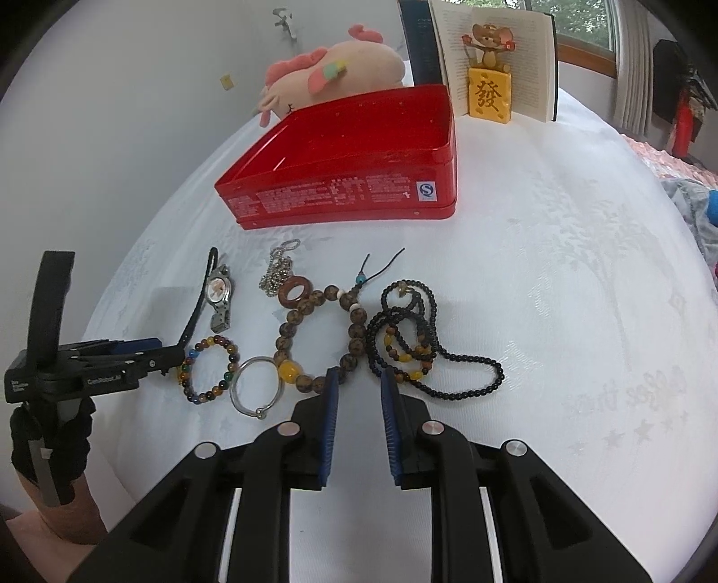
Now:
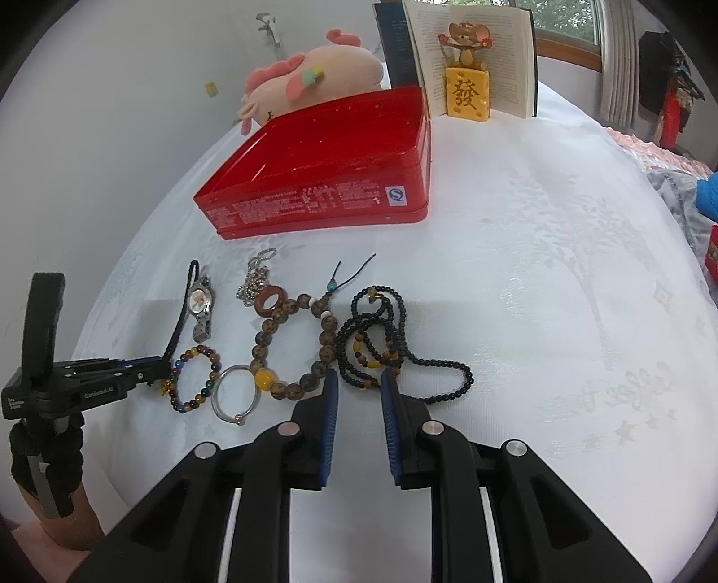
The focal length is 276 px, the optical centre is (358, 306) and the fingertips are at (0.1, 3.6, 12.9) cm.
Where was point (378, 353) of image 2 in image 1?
[409, 347]
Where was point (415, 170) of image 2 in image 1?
[446, 166]
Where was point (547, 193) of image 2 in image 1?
[570, 197]
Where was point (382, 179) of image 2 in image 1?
[413, 173]
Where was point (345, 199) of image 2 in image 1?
[375, 192]
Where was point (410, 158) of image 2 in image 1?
[443, 154]
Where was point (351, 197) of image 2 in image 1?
[381, 190]
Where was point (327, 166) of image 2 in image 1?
[356, 158]
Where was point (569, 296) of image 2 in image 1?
[593, 298]
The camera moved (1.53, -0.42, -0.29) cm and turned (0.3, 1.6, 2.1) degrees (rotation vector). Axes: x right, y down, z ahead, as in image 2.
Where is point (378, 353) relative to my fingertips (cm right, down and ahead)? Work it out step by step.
In image 1: (409, 347)
Lens distortion: small
With the camera's turn undone = (409, 347) rotated by (-0.3, -1.6, -2.1) degrees = (403, 347)
Disparity in x = 403 − 378 = 25 px
Pixels from centre = 403 − 358 = 45 px
Depth = (focal length × move right − pixels from centre × move ahead) ÷ disparity = (276 × 1.53 − 45 × (-0.29)) ÷ 25 = (422.28 − (-13.05)) ÷ 25 = 435.33 ÷ 25 = 17.4 cm
Right of the camera = (x − centre x) × depth ÷ focal length = (378 − 358) × 17.4 ÷ 276 = 1.3 cm
Down from the camera = (y − centre y) × depth ÷ focal length = (353 − 306) × 17.4 ÷ 276 = 3.0 cm
Offset = (right, down, depth) − fingertips = (1.3, 3.0, 17.4) − (0.1, 3.6, 12.9) = (1.2, -0.6, 4.5) cm
Is that point where the fingertips would close? no
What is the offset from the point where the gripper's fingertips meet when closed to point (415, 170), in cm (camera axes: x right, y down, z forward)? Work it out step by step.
In image 1: (446, 166)
Lens distortion: too large to triangulate
Depth by eye ≈ 18.8 cm
Right of the camera ≈ 4.3 cm
Down from the camera ≈ -10.3 cm
Offset = (right, down, depth) − fingertips = (4.3, -10.3, 18.8) − (0.1, 3.6, 12.9) = (4.2, -13.9, 5.9) cm
Is that point where the fingertips would close? no
